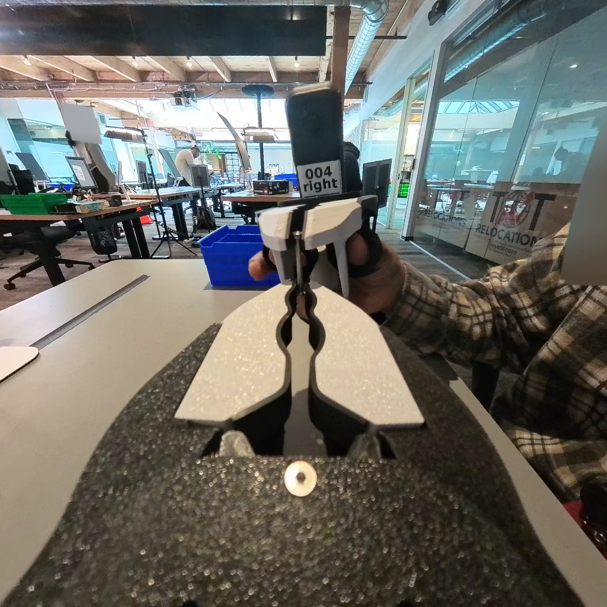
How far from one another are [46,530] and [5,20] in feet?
20.102

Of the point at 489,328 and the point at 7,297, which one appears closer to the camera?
the point at 489,328

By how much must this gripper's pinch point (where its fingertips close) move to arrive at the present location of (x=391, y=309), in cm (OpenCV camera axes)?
(9.2, 1.6, 12.1)

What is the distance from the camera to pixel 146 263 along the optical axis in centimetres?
73.9

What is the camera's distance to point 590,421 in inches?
10.86

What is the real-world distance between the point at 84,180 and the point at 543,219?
4420 millimetres

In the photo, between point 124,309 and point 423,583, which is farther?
point 124,309

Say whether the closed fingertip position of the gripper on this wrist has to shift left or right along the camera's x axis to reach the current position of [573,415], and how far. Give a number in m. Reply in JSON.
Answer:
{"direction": "right", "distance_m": 0.310}

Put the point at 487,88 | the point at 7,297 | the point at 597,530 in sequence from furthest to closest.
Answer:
the point at 487,88 > the point at 7,297 > the point at 597,530

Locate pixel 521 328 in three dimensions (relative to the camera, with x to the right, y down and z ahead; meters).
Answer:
(0.269, 0.031, 0.315)

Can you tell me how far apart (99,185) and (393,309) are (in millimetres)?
3904

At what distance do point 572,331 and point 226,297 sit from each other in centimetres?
51.4

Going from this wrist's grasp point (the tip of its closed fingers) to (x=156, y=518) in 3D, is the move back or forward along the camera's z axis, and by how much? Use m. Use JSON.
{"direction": "back", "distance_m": 0.100}

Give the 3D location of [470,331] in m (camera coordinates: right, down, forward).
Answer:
(0.202, 0.034, 0.308)

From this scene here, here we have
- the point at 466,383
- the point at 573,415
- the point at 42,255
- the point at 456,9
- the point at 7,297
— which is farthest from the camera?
the point at 456,9

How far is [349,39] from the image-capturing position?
441.5 cm

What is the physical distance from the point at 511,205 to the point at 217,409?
305.3 cm

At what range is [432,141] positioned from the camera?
3.475 metres

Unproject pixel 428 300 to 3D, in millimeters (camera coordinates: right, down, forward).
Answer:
(137, -4, 280)

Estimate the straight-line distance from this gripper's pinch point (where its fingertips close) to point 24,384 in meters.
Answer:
0.390

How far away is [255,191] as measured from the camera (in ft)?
6.032

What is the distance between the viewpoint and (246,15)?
122.46 inches

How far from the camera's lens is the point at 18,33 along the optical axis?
3372 millimetres

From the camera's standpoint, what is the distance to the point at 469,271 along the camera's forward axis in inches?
109.07

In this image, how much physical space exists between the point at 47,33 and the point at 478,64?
534.0 centimetres

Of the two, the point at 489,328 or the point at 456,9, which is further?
the point at 456,9

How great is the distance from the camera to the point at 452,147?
3.038m
